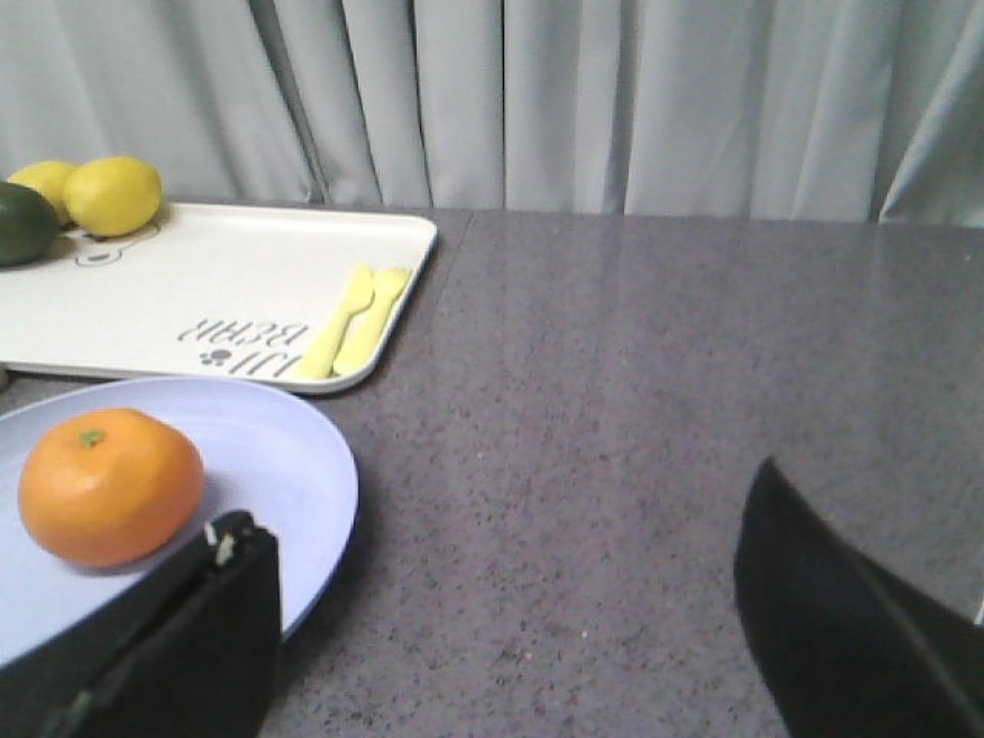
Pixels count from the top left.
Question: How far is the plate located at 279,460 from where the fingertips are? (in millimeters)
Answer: Approx. 306 mm.

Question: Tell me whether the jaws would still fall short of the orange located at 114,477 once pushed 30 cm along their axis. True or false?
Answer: False.

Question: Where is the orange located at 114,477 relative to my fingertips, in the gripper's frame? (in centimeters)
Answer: 16 cm left; 9 cm down; 18 cm forward.

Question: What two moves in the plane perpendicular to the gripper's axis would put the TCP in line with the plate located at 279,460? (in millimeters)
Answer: 115 mm left; 123 mm down.

